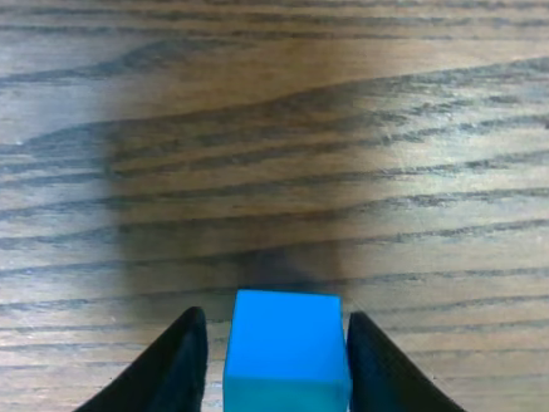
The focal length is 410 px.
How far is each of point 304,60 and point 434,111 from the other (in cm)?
2.8

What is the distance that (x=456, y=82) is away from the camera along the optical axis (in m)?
0.08

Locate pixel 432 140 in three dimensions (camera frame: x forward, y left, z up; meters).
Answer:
(0.084, -0.032, 0.014)

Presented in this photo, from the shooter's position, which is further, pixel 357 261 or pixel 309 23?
pixel 357 261

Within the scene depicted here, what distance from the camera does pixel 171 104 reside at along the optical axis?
0.08 metres

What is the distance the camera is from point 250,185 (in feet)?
0.29

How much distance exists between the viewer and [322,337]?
8.7 cm

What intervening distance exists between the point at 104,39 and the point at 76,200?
0.04 metres

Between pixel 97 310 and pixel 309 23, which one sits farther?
pixel 97 310

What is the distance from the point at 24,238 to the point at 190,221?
0.04 m

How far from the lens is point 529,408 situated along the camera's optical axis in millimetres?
121

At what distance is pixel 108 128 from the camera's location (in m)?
0.08

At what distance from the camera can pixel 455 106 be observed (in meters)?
0.08

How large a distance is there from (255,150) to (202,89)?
0.02 meters

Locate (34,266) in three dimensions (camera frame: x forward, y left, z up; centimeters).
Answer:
(10.1, 5.9, -1.5)

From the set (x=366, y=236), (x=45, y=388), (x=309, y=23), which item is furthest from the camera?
(x=45, y=388)

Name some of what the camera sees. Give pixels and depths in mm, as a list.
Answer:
- blue cube [288,362]: 81 mm

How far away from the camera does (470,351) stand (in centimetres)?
11.1
